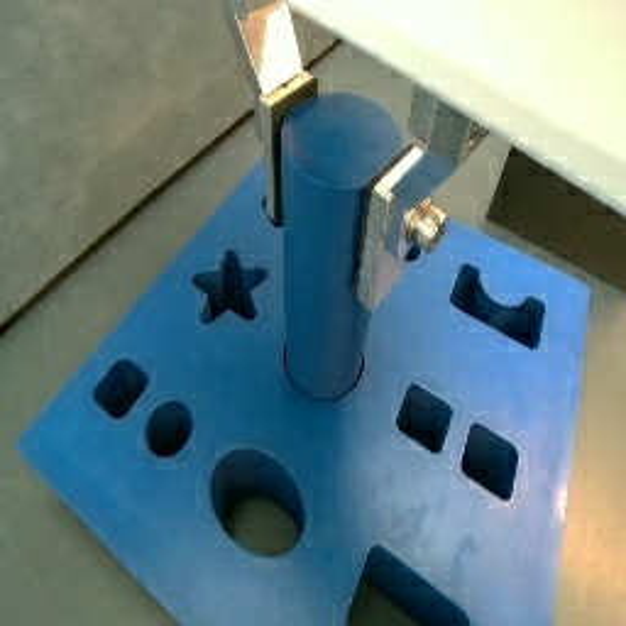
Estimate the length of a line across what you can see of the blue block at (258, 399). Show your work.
Actual span: about 24.3 cm
Opposite edges: (74, 378), (570, 437)
Span in pixels = sqrt((570 - 74)^2 + (437 - 378)^2) = 499 px
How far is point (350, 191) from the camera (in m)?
0.114
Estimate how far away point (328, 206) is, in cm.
11.7
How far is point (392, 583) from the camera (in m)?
0.162
